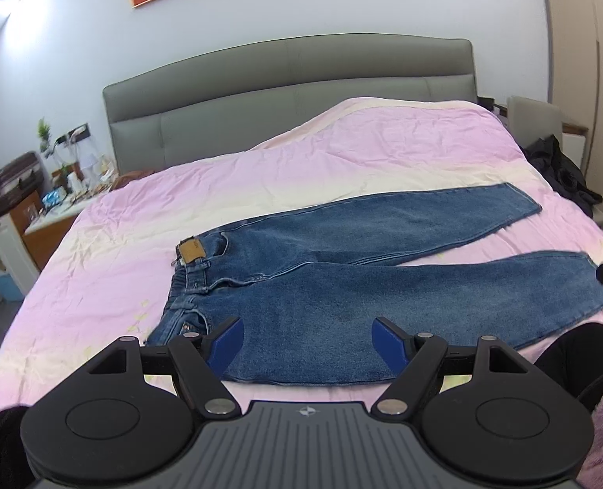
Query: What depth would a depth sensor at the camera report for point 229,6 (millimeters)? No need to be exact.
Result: Roughly 1046 mm.
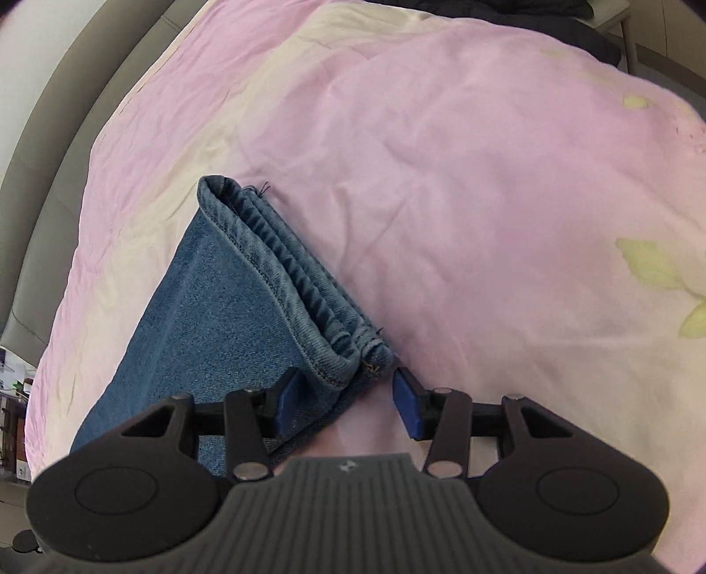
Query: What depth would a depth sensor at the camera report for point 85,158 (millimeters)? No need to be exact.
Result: Roughly 673 mm.
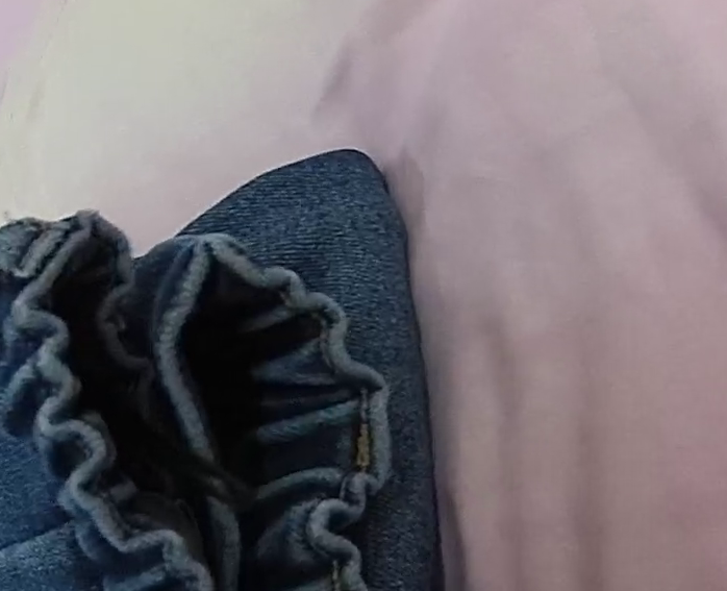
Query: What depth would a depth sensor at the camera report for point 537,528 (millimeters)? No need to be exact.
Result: Roughly 138 mm.
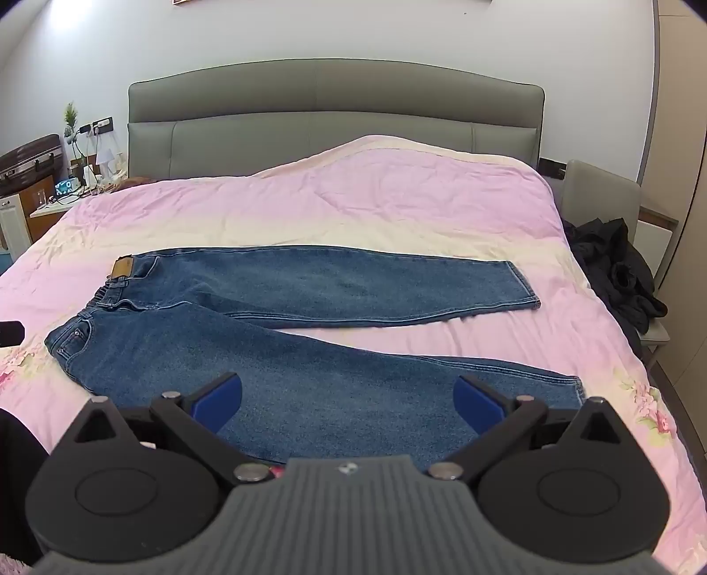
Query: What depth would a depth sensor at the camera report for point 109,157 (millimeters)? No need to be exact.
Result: Roughly 1351 mm.
